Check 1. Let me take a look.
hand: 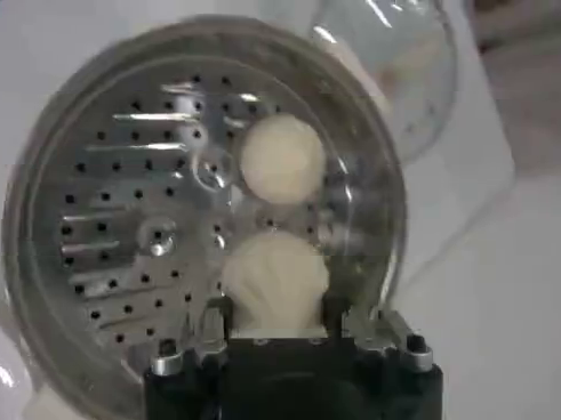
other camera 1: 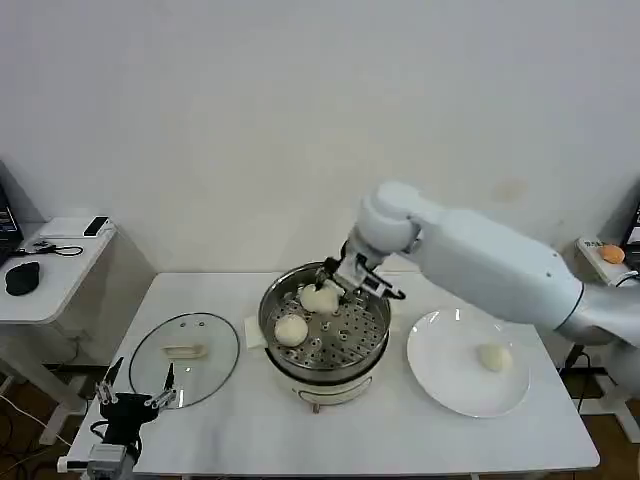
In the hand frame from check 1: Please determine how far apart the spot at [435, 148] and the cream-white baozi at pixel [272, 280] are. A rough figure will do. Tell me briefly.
Approximately 54 centimeters.
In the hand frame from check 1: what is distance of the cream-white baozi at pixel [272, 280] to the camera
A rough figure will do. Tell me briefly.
Depth: 20 centimeters.
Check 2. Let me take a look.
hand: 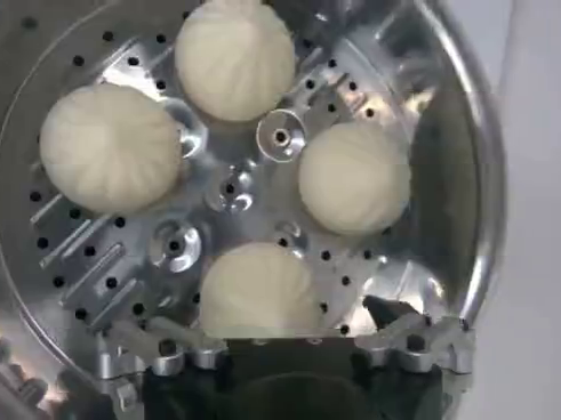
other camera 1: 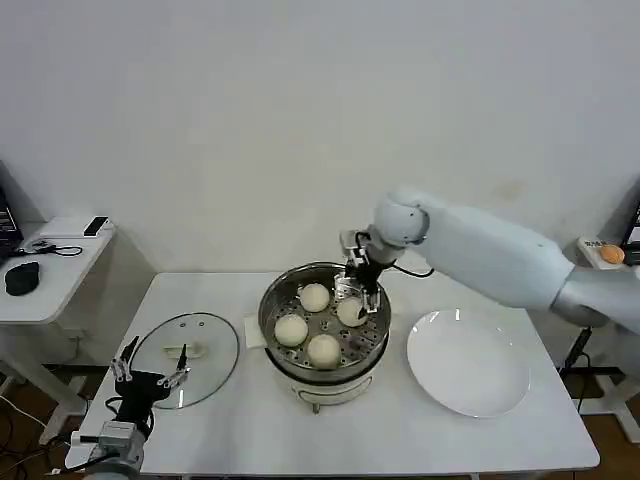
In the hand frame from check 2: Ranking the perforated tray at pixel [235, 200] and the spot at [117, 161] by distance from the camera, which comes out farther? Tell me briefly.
That's the perforated tray at pixel [235, 200].
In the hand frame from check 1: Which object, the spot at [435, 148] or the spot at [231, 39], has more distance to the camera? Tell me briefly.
The spot at [435, 148] is further.
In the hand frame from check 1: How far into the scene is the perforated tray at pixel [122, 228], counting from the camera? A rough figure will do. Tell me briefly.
28 centimeters or so.
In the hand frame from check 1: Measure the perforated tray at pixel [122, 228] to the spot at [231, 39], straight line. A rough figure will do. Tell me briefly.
I'd say 16 centimeters.
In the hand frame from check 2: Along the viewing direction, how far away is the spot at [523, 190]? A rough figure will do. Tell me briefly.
I'd estimate 43 centimeters.
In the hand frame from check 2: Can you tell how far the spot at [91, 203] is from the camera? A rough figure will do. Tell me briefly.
Close to 19 centimeters.
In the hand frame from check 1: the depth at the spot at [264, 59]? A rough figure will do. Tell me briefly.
31 centimeters or so.
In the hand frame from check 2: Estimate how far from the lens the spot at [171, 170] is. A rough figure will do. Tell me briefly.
21 centimeters or so.
